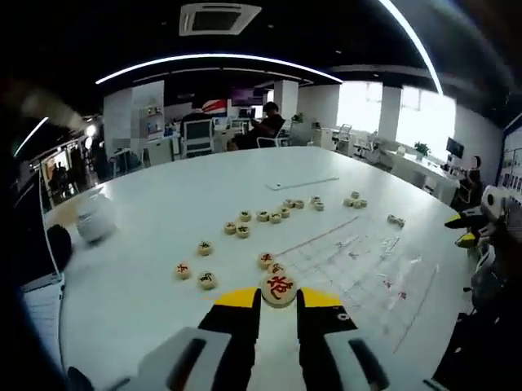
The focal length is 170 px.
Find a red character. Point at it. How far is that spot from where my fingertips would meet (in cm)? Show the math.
Where the fingertips would meet: pixel (270, 277), depth ≈ 12.4 cm
Red character: pixel (278, 284), depth ≈ 11.0 cm
Ahead = object depth - fingertip depth = 11.0 - 12.4 = -1.4 cm
Right of the fingertips ≈ 0.6 cm
Down from the fingertips ≈ 0.0 cm
Straight-line distance = √(ahead² + right² + down²) = √((-1.4)² + 0.6² + 0.0²) = 1.5 cm
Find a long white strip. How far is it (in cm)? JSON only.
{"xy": [338, 81], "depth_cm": 395.5}
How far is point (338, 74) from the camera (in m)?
3.71
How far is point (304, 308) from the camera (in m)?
0.08
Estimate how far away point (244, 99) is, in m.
2.60
